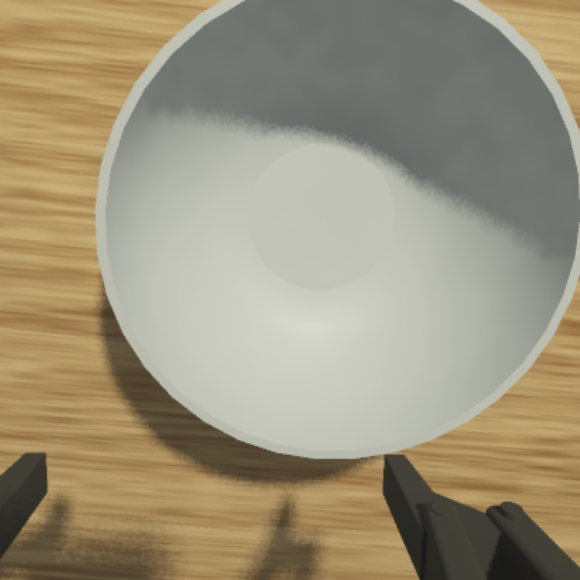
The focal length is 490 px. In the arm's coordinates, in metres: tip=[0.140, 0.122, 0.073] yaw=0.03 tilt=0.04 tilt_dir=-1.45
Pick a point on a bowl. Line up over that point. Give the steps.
Bowl: at (342, 211)
Going straight down, the gripper lands at: (222, 424)
Gap right in the picture ≈ 0.045 m
Gap up in the picture ≈ 0.065 m
Picture right, in the arm's axes = (cos(yaw), sin(yaw)) = (cos(0.03), sin(0.03)) = (1.000, 0.030)
Picture up, in the arm's axes = (-sin(yaw), cos(yaw)) = (-0.030, 1.000)
Move = gap right × picture right + gap up × picture up = 0.045 × (1.000, 0.030) + 0.065 × (-0.030, 1.000) = (0.043, 0.066) m
Goal = tip + move = (0.140, 0.122) + (0.043, 0.066) = (0.183, 0.188) m
Distance to move = √(0.043² + 0.066²) = 0.079 m
Lined up before moving (within 0.02 m)? 0.079 ≥ 0.02, so no
